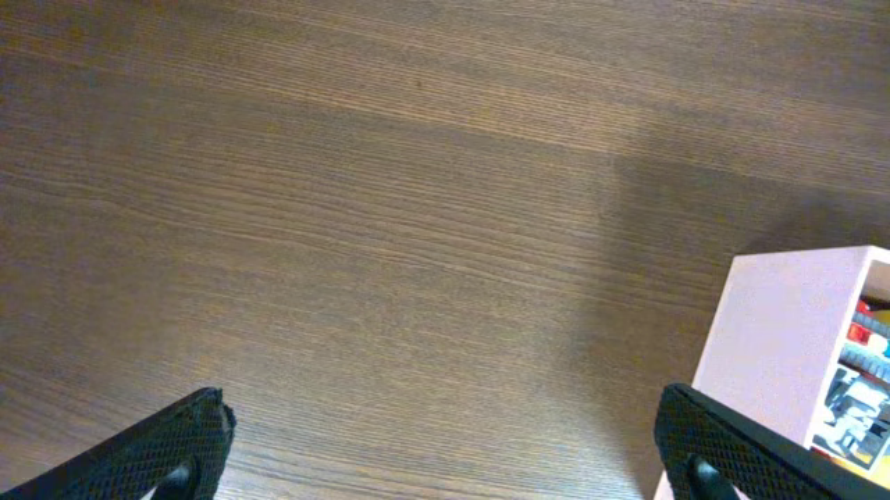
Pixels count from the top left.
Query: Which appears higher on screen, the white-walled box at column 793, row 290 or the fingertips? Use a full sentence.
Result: The white-walled box at column 793, row 290 is higher in the picture.
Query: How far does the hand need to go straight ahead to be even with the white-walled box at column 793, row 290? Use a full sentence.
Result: Along where the gripper points, the separation between its tips and the white-walled box at column 793, row 290 is 144 millimeters.
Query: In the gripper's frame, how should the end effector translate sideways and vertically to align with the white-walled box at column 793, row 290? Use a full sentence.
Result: Aligning the claw with the white-walled box at column 793, row 290 in the gripper's frame takes 194 millimeters to the right and 57 millimeters down.
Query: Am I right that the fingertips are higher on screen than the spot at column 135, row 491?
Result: Yes.
